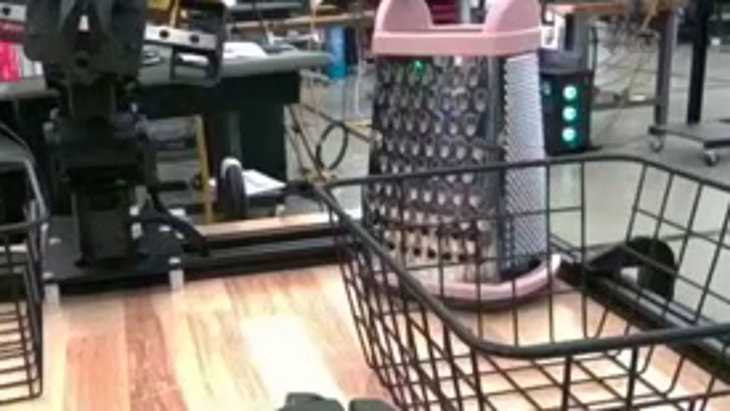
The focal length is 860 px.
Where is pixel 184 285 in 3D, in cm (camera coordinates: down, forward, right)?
(7.0, 74.0, -15.9)

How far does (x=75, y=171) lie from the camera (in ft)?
2.296

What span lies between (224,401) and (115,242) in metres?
0.260

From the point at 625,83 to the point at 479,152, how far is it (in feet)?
15.608

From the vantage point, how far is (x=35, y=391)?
0.543m

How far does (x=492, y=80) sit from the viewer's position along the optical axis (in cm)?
63.0

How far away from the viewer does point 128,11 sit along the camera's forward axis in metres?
0.555

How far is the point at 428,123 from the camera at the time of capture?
655 mm

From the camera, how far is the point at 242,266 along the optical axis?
2.524 ft

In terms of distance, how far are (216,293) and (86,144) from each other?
164mm

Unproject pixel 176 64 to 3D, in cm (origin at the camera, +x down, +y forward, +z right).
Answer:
(-9.9, 60.9, -13.5)

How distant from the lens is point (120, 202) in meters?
0.728

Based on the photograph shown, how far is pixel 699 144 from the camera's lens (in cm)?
459.2

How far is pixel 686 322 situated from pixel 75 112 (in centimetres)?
48.2

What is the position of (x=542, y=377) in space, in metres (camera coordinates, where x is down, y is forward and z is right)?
(0.111, 0.556, 0.111)

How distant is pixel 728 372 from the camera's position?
53.9cm

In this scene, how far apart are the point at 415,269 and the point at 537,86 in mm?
162

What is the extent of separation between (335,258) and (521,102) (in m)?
0.238
